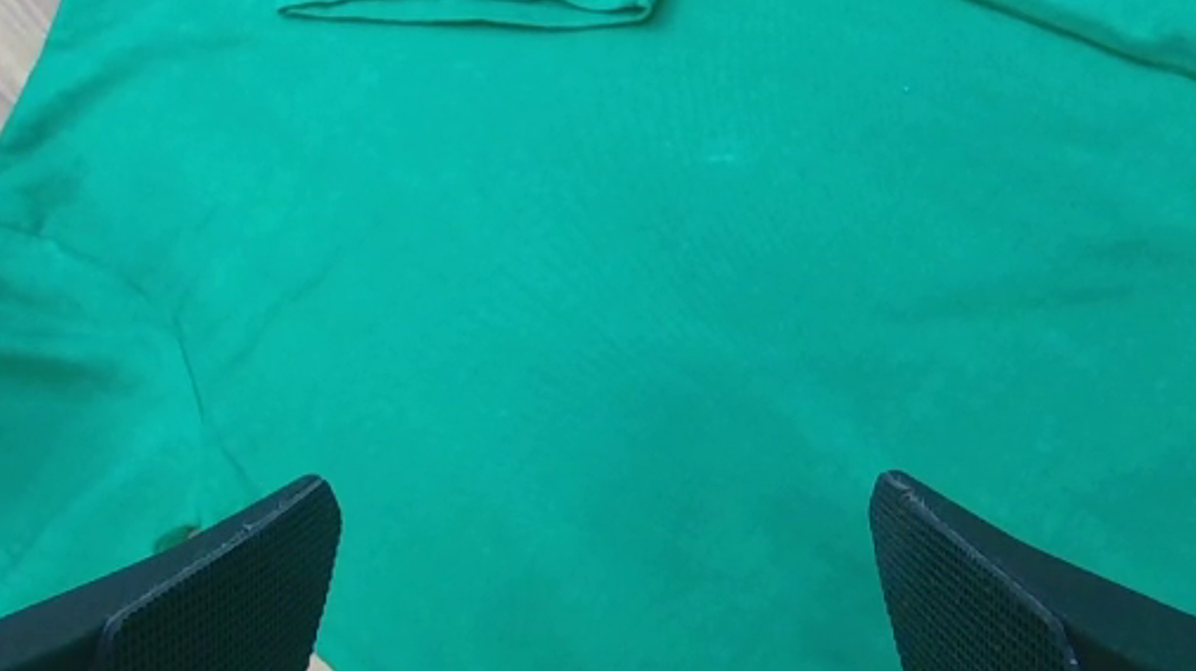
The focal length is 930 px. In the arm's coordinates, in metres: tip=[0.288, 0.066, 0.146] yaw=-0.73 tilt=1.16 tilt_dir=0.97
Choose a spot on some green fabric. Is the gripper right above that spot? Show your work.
Green fabric: at (998, 209)
Where the gripper would land: (747, 556)
Offset right in the image ≈ 0.079 m
Offset up in the image ≈ 0.096 m
Image right, in the arm's axes = (cos(yaw), sin(yaw)) = (cos(-0.73), sin(-0.73)) = (0.745, -0.667)
Image up, in the arm's axes = (-sin(yaw), cos(yaw)) = (0.667, 0.745)
Move = offset right × image right + offset up × image up = 0.079 × (0.745, -0.667) + 0.096 × (0.667, 0.745) = (0.123, 0.019) m
Goal = tip + move = (0.288, 0.066) + (0.123, 0.019) = (0.411, 0.085) m
Distance to move = √(0.123² + 0.019²) = 0.124 m
Lined up (within 0.02 m)? 0.124 ≥ 0.02, so no
